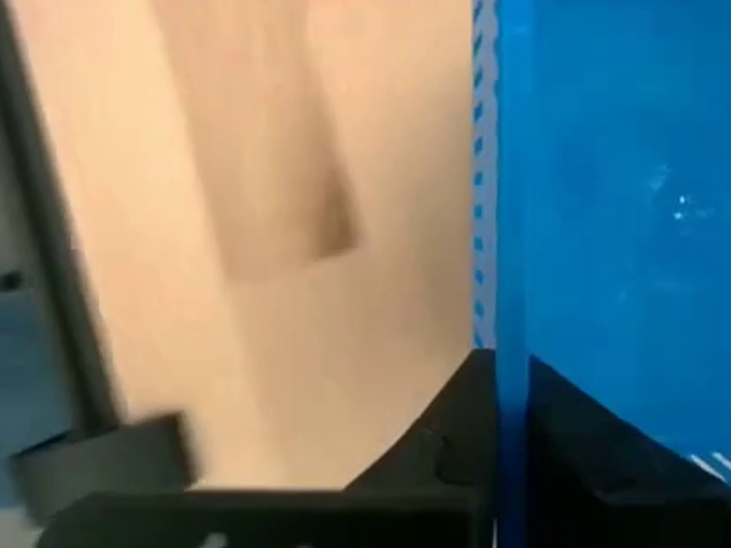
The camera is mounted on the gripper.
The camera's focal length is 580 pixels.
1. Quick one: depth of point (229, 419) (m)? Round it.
The camera is 0.20 m from point (229, 419).
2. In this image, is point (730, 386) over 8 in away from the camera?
no
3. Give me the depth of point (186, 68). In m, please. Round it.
That's 0.19 m.
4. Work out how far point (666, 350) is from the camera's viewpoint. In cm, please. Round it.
It's roughly 16 cm from the lens.
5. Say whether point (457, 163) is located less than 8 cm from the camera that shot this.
no
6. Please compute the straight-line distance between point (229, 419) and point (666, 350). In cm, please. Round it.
14 cm
